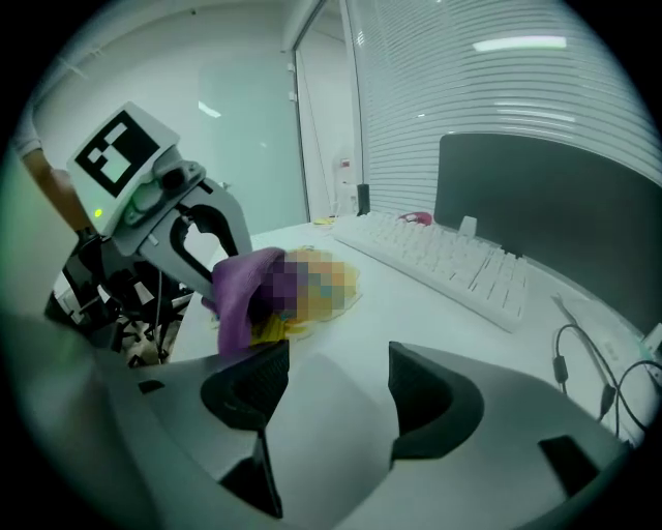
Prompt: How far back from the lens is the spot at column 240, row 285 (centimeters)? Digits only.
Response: 9.4

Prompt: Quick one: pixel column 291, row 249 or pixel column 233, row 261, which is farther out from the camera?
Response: pixel column 291, row 249

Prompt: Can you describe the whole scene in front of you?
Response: A white desk holds a keyboard, a dark monitor, some black cables and a soft purple item beside a yellowish one that is partly pixelated. Another gripper device reaches in from the left towards the purple item, and two dark jaws are open in the foreground. Behind the desk are glass panels, window blinds and a pale wall.

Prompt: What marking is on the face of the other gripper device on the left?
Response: A black and white square marker pattern

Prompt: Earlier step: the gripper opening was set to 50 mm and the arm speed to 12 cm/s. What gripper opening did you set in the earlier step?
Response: I set the gripper opening to 50 mm.

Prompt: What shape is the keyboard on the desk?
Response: A long rectangle

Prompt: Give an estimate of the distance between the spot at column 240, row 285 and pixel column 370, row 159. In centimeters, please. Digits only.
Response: 72.1

